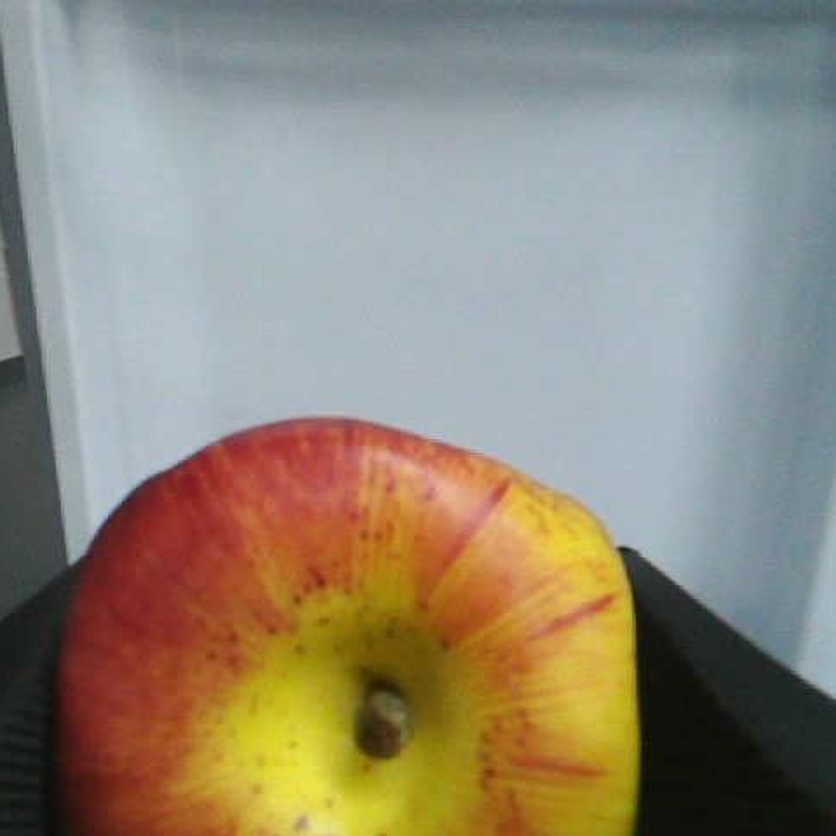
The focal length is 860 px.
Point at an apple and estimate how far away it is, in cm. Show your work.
Pixel: (343, 627)
Endpoints: (67, 627), (633, 627)
Size in the image = 633 − 67 = 566 px
Real size ≈ 5.8 cm
Distance = focal length × real size / size in the image = 860 × 5.8 / 566 = 8.8 cm
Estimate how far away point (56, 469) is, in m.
0.342
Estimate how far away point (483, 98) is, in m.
0.306
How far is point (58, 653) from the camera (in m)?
0.087
